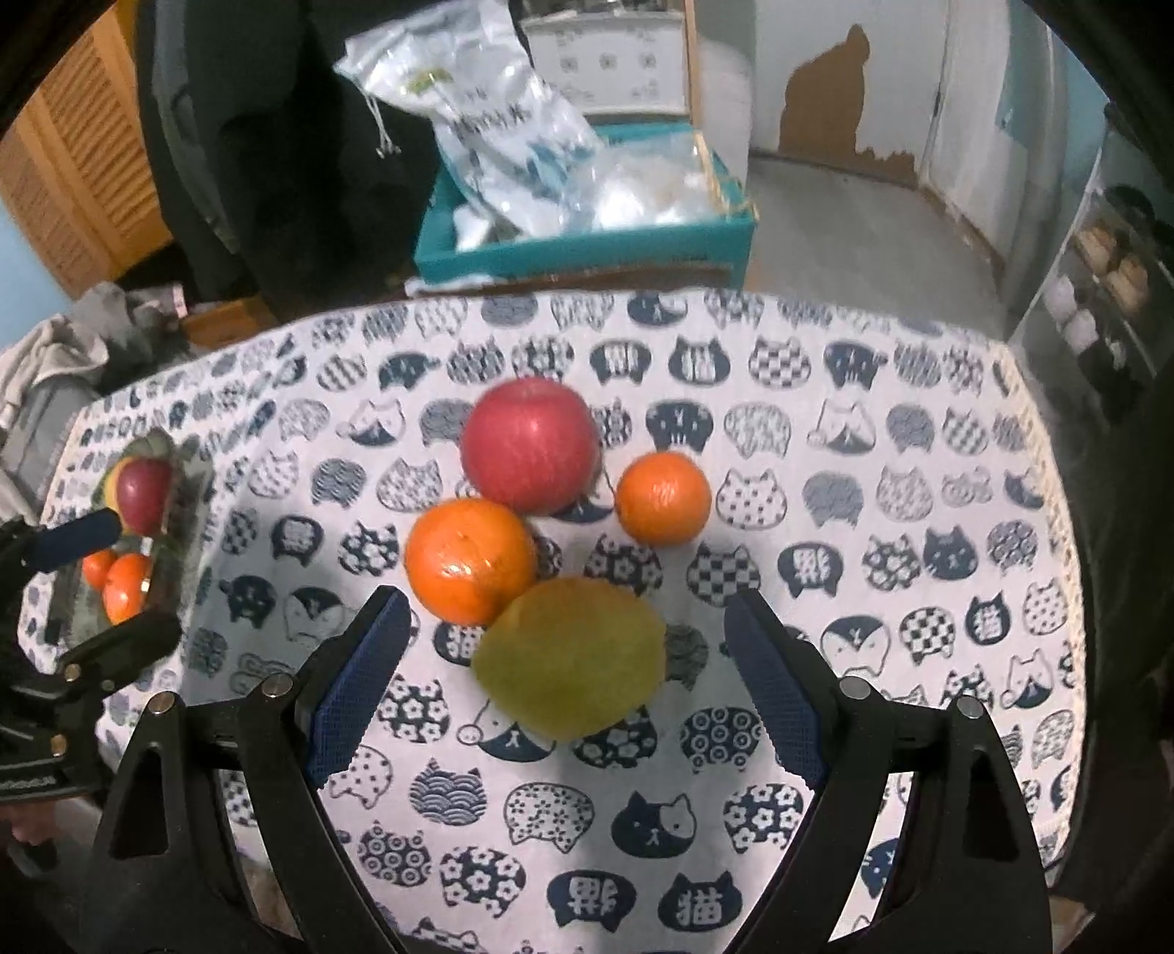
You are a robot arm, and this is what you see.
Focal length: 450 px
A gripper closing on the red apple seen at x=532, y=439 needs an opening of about 6.8 cm.
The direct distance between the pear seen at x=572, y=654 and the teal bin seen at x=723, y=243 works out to 40.5 cm.
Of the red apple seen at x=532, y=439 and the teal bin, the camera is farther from the teal bin.
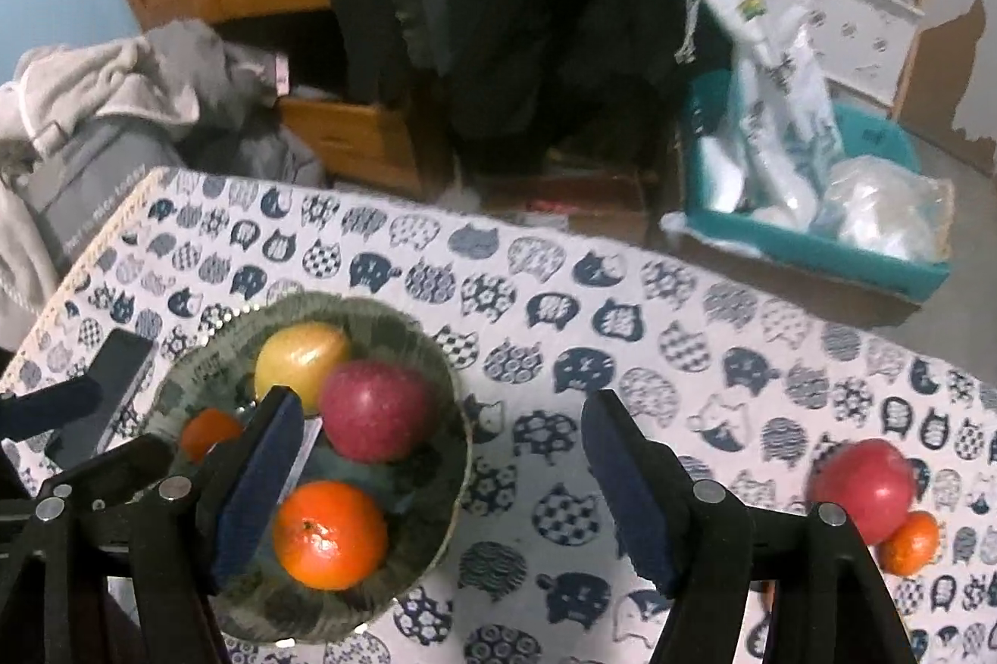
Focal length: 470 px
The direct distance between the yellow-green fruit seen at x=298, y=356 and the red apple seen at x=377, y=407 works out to 7.1 cm.
